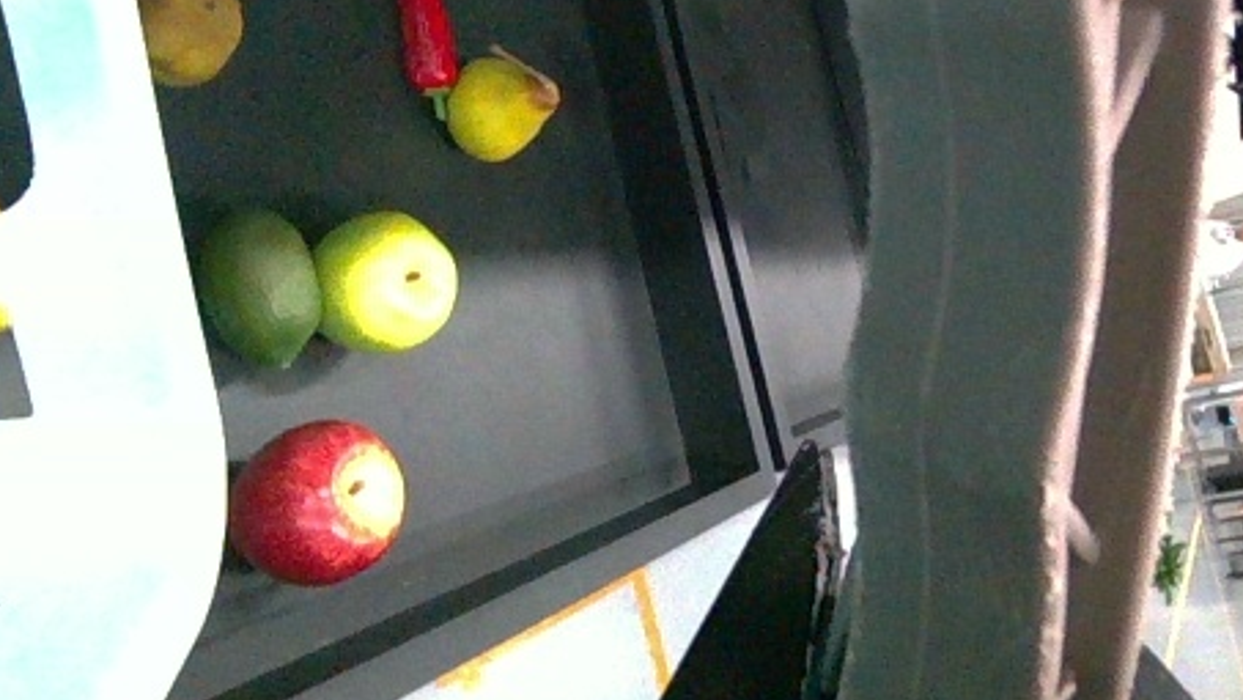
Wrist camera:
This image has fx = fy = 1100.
Work out how far the lemon at 503,102 is from the camera's viewpoint. (Unit: m)

0.745 meters

Is the width of the lemon at 503,102 above 0.05 meters? (Y/N)

Y

